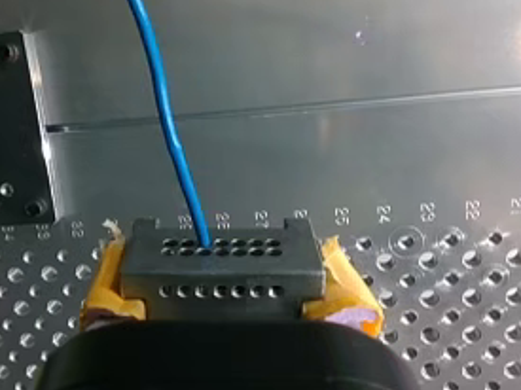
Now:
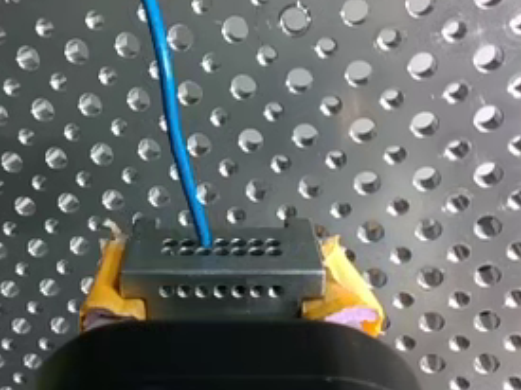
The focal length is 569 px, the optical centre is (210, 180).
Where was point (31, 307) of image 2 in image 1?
out of view
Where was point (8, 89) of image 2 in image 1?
[65, 290]
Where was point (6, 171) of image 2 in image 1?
[55, 345]
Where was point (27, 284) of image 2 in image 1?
out of view
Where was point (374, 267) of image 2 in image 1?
out of view
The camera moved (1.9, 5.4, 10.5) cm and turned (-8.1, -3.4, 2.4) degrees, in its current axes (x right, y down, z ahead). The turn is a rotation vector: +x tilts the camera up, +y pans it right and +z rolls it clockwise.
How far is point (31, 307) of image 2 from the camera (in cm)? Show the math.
Same point in image 1: out of view, so can't triangulate
Estimated depth: about 26.5 cm
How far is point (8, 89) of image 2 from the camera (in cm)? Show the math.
Same point in image 1: (65, 290)
Lens distortion: small
Without the rotation = (65, 290) rotated by (8.1, 3.4, -2.4) degrees = (106, 212)
Parallax in y = 212 - 89 = 123 px
Pixels from centre = 212 - 180 = 32 px
Depth = (focal length * move down - pixels from centre * move ahead) / parallax = (569 * 5.4 - 32 * 10.5) / 123 = (3072.6 - 336) / 123 = 2736.6 / 123 = 22.2 cm
